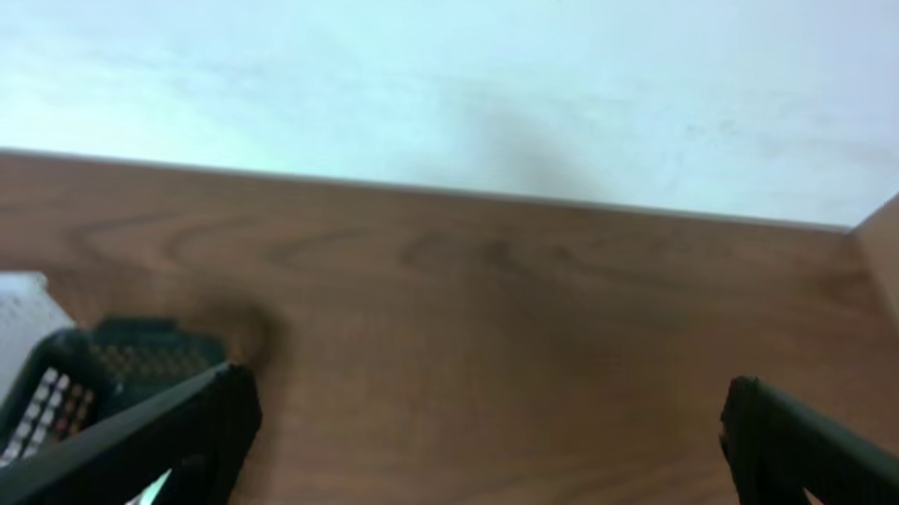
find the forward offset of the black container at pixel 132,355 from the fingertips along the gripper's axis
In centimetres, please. 23.5 cm
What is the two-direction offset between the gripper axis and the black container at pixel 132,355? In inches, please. Left 10.9 in and down 7.1 in
